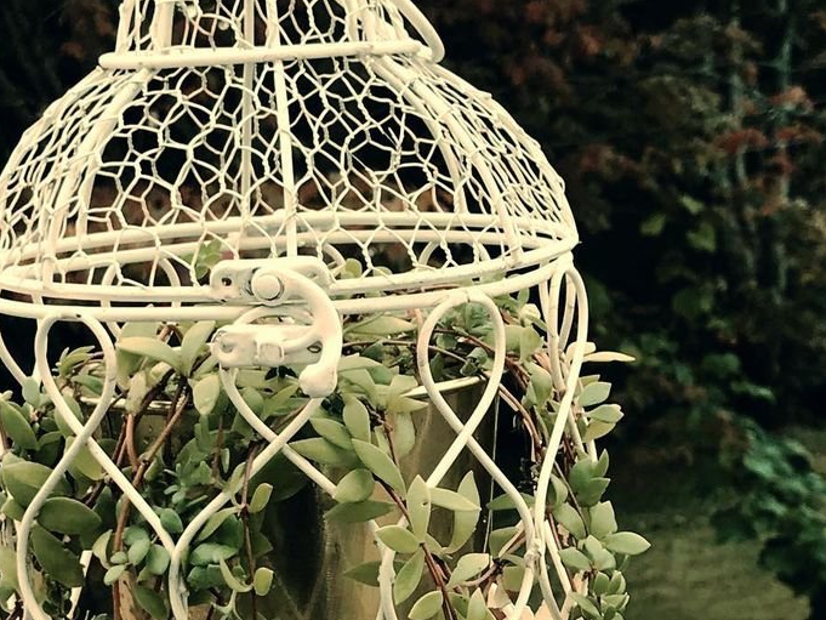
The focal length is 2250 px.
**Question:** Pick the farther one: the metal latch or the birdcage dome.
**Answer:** The birdcage dome.

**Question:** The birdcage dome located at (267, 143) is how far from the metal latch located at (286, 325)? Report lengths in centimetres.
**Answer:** 11.5 cm.

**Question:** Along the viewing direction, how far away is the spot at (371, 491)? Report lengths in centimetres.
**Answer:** 53.8 cm.

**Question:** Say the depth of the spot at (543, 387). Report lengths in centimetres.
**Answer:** 59.5 cm.

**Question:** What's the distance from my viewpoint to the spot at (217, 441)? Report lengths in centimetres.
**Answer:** 54.0 cm.

